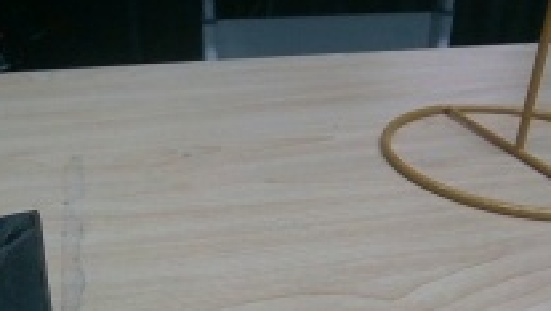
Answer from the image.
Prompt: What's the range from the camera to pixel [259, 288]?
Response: 22.3 cm

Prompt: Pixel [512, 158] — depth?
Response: 34.3 cm

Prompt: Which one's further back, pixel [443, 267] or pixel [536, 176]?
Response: Pixel [536, 176]

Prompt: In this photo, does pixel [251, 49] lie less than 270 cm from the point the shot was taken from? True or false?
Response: True

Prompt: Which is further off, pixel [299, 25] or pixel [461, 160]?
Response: Pixel [299, 25]

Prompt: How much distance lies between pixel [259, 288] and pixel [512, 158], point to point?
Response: 19.6 cm

